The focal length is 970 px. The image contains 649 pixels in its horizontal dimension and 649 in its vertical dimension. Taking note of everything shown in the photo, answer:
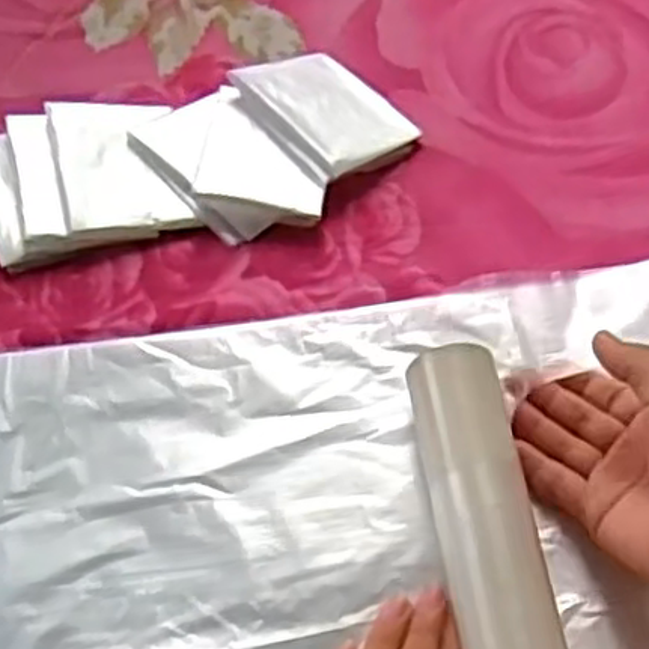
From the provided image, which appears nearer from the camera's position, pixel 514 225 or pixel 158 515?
pixel 158 515

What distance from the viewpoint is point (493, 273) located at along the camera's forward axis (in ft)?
1.538

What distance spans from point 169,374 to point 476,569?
0.169 meters

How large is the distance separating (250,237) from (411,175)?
0.300ft

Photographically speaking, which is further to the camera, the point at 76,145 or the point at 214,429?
the point at 76,145

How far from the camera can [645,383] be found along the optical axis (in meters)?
0.368

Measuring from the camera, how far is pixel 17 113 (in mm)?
515

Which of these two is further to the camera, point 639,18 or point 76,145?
point 639,18

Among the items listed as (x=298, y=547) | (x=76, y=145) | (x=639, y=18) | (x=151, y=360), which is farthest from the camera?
(x=639, y=18)

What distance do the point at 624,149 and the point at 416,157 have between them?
112 millimetres

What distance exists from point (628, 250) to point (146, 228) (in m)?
0.239

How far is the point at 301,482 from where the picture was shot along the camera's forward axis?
1.367ft

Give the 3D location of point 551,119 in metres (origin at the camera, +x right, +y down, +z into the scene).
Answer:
(0.125, -0.110, 0.537)

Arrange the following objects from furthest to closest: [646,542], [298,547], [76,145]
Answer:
1. [76,145]
2. [298,547]
3. [646,542]

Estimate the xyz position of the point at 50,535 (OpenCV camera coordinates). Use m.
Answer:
(-0.113, 0.088, 0.405)

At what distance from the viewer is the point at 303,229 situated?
49.5 centimetres

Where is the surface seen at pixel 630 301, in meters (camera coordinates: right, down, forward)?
(0.145, -0.010, 0.451)

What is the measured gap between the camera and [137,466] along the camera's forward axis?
423 mm

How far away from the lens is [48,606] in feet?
1.265

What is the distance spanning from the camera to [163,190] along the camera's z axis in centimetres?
50.2

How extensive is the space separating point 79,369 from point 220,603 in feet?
0.424

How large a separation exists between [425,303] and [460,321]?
2.0 centimetres

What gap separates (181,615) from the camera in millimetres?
386
